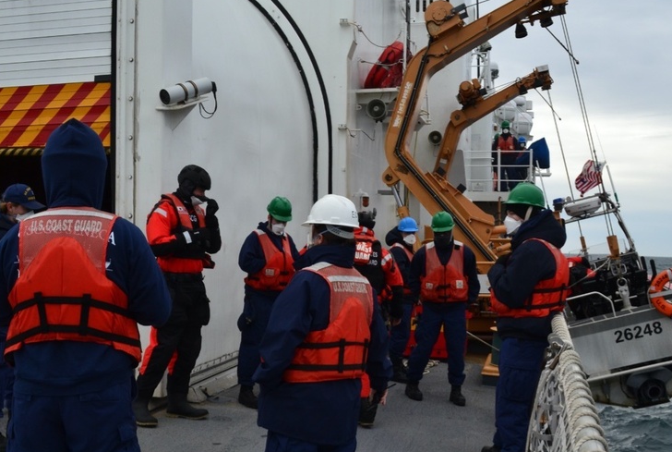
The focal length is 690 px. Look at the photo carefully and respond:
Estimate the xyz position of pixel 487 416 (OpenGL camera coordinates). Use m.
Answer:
(1.40, -1.75, -6.27)

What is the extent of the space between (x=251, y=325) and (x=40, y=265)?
3.32 m

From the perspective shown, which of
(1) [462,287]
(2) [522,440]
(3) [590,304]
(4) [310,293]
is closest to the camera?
(4) [310,293]

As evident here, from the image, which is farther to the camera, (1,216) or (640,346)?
(640,346)

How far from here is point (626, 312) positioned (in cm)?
744

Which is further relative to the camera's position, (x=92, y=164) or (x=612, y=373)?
(x=612, y=373)

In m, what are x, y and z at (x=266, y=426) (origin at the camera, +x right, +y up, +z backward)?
(-0.32, -0.92, -3.17)

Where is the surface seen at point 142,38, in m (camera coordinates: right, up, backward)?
(-1.58, 1.53, -5.80)

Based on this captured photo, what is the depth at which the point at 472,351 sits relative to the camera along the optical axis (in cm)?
956

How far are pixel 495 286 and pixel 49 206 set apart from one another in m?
2.82

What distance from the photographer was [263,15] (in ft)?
29.6

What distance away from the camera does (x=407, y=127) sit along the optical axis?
34.3 ft

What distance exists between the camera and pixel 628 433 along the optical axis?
12051 mm

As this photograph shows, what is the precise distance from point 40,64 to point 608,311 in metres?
6.40

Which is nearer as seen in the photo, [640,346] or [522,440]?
[522,440]

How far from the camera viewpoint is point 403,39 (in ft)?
43.4

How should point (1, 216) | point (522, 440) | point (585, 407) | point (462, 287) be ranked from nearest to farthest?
point (585, 407) → point (522, 440) → point (1, 216) → point (462, 287)

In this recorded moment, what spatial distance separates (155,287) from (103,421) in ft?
1.79

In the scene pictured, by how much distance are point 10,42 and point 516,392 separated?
541 centimetres

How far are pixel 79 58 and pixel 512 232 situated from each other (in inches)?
156

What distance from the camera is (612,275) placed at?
25.5ft

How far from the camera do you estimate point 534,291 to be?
14.4ft

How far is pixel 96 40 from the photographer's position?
6032 millimetres
